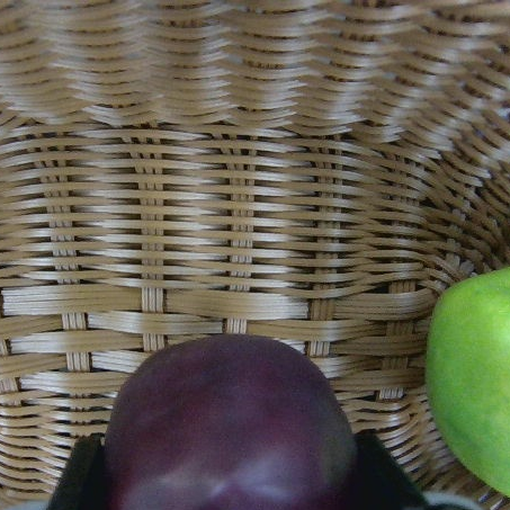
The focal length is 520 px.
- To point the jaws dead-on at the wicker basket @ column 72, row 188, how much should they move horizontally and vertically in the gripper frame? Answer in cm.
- left 5.4 cm and up 8.6 cm
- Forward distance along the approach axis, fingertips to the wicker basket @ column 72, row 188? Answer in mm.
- 40 mm
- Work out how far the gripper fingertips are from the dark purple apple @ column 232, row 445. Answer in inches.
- 1.6 in
